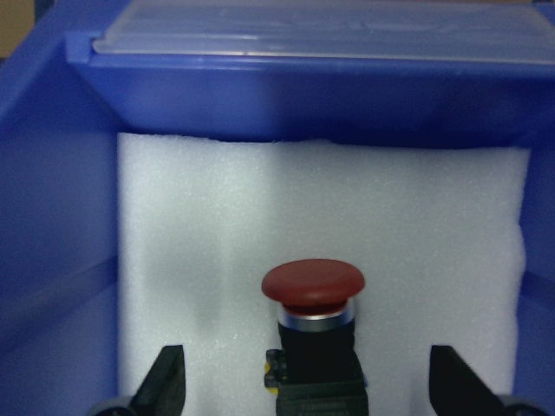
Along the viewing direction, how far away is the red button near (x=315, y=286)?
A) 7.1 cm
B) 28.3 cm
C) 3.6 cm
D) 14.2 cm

D

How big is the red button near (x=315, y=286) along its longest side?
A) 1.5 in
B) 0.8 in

A

